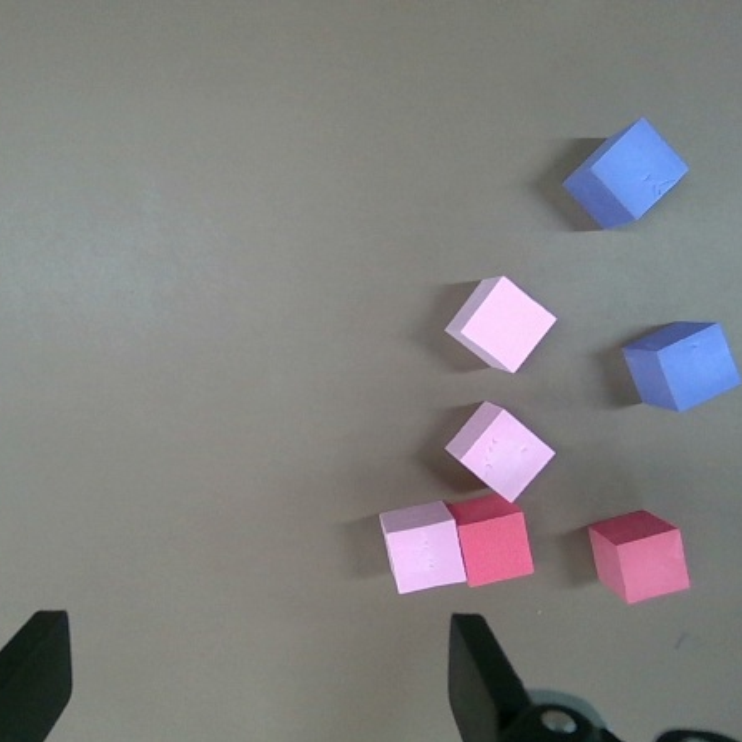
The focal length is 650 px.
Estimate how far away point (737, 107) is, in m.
0.591
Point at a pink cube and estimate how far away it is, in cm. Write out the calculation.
Pixel: (639, 558)
Edge pixels: (596, 566), (683, 545)
Span in the image = sqrt((683 - 596)^2 + (566 - 545)^2) = 89 px
True span ≈ 8.1 cm
Distance = focal length * true span / span in the image = 650 * 8.1 / 89 = 59.2 cm
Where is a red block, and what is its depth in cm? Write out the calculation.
Pixel: (491, 528)
Edge pixels: (482, 496), (503, 579)
Span in the image = sqrt((503 - 482)^2 + (579 - 496)^2) = 86 px
True span ≈ 7.8 cm
Distance = focal length * true span / span in the image = 650 * 7.8 / 86 = 59.0 cm
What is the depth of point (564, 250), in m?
0.608
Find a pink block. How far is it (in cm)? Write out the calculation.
Pixel: (499, 323)
Edge pixels: (477, 353), (524, 293)
Span in the image = sqrt((524 - 477)^2 + (353 - 293)^2) = 76 px
True span ≈ 6.4 cm
Distance = focal length * true span / span in the image = 650 * 6.4 / 76 = 54.7 cm
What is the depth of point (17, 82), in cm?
58.9
